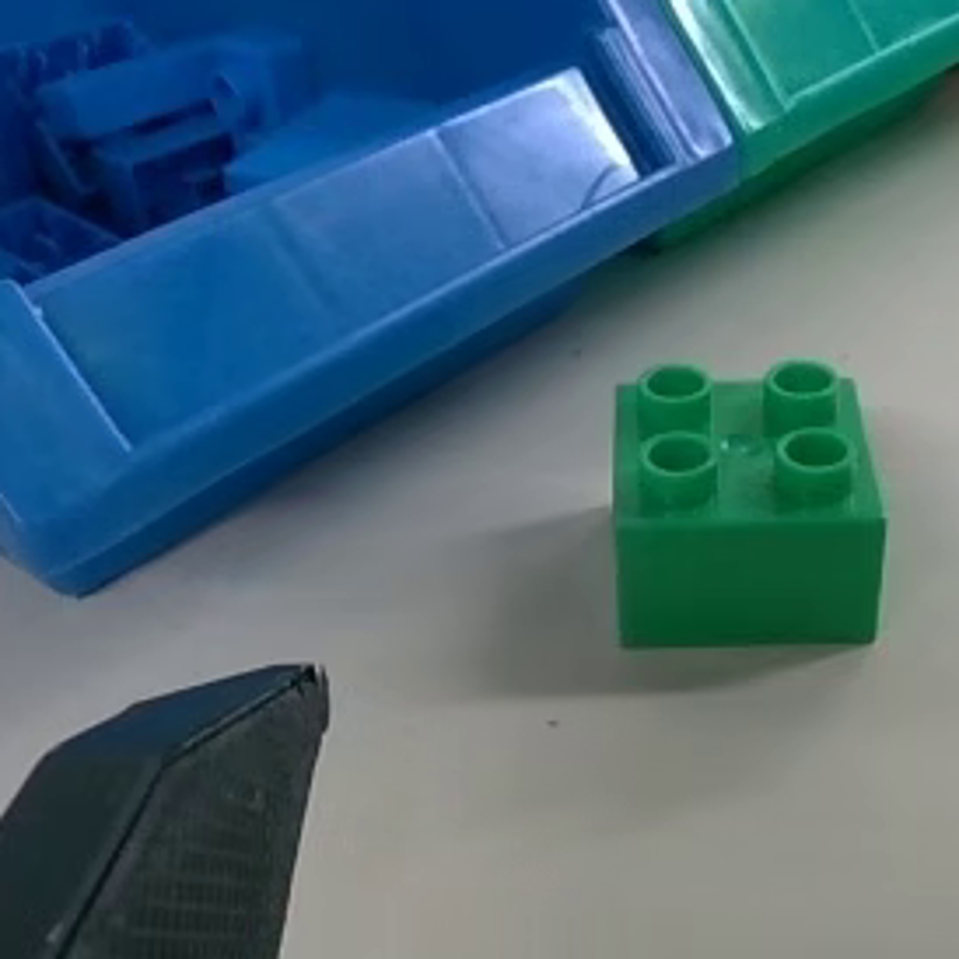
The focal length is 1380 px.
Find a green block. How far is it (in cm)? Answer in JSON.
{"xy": [750, 498], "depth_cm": 16.1}
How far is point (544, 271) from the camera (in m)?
0.18
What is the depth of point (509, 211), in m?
0.18
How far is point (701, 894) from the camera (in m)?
0.14
